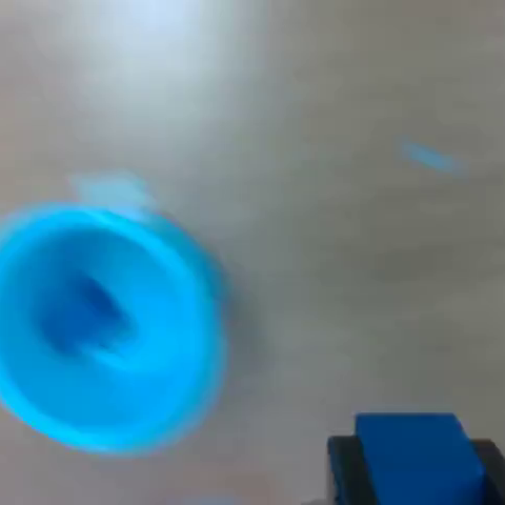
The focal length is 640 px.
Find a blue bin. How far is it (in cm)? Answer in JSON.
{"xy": [91, 318], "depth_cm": 32.2}
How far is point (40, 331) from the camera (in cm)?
30.2
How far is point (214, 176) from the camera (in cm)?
32.3
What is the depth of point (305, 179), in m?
0.32
